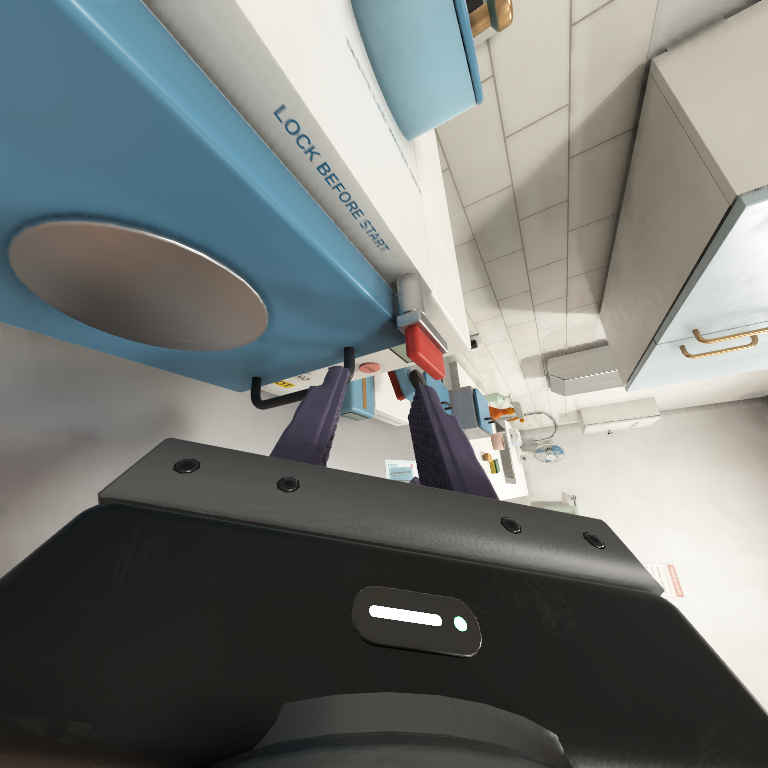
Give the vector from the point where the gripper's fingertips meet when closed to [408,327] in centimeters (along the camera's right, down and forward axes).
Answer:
(1.9, -4.4, 2.1)

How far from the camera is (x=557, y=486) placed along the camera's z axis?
2875 millimetres

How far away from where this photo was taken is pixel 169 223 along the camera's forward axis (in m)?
0.135

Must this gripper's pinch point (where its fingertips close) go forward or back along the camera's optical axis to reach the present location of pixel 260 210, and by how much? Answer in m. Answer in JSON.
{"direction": "back", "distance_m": 0.054}

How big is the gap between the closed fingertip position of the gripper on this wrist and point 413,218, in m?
0.143

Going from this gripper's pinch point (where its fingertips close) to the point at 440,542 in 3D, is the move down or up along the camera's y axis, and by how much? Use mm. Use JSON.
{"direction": "down", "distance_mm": 25}

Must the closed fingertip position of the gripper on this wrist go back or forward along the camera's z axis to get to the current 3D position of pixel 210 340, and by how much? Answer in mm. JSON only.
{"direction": "forward", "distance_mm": 38}

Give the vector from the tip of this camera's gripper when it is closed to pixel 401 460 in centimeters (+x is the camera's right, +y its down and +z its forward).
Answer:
(4.6, 18.5, 58.6)

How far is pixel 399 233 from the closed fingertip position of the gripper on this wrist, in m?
0.102

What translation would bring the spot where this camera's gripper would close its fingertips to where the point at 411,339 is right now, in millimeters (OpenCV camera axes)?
(21, -35, 17)

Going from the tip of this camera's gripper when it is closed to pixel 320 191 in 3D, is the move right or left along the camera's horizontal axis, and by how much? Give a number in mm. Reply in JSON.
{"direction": "left", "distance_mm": 30}

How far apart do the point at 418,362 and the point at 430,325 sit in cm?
3.0

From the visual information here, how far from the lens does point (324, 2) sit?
0.165 metres

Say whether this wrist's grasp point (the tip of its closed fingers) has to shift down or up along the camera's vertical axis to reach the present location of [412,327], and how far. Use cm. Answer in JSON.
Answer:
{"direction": "up", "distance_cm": 4.4}

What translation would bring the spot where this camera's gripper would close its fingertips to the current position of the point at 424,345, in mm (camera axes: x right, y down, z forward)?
(30, -32, 24)

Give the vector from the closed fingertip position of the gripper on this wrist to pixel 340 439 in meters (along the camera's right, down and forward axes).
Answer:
(-0.077, 0.096, 0.384)

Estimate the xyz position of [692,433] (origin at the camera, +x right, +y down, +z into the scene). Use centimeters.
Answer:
(252.2, 40.5, 253.0)

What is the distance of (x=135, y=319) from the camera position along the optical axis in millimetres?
194

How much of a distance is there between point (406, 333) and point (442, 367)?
0.160 ft
